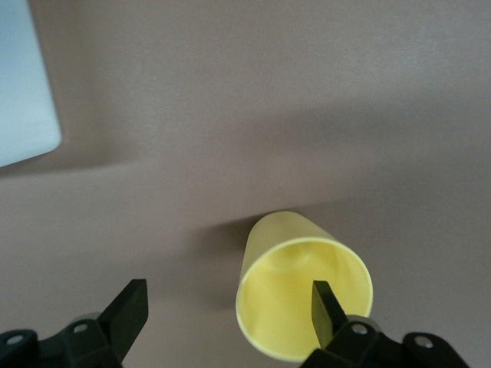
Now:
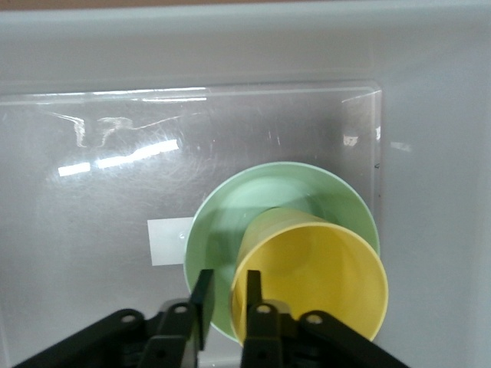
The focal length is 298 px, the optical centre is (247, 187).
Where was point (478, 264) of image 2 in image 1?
out of view
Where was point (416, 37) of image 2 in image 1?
out of view
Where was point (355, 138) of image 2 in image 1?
out of view
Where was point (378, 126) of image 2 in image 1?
out of view
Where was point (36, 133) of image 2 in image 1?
out of view
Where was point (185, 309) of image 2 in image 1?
on the gripper
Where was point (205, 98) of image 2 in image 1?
out of view
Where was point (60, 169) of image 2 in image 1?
out of view
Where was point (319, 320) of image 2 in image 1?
on the gripper
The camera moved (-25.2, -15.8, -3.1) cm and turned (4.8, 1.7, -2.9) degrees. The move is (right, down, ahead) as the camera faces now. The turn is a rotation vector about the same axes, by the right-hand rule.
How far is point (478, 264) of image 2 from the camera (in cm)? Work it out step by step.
Same point in image 1: out of view, so can't triangulate
Estimated depth: about 14.6 cm
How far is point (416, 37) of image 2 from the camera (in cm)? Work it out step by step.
Same point in image 1: out of view, so can't triangulate
Estimated depth: about 13.9 cm
